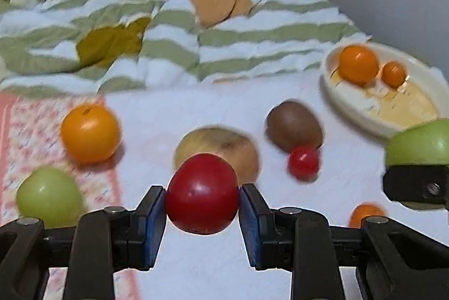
Q1. Someone meant to say 'the left one' of the brown kiwi-like fruit at (291, 124) and the reddish apple at (203, 199), as the camera sees them, but said 'the right one' by mistake. Which did they intend, the reddish apple at (203, 199) or the brown kiwi-like fruit at (291, 124)?
A1. the reddish apple

Q2. If a robot sorting these two by position mixed up its rule and ordered them left-to-right instead of right-to-left, which comes first, the reddish apple at (203, 199) or the brown kiwi-like fruit at (291, 124)?
A2. the reddish apple

Q3. If the camera fired its flash, would the reddish apple at (203, 199) catch less of that light than the brown kiwi-like fruit at (291, 124)?
A3. no

Q4. Sweeping a ruler's edge bottom-to-top across the picture, which object does it meet first, the brown kiwi-like fruit at (291, 124) or the reddish apple at (203, 199)?
A4. the reddish apple

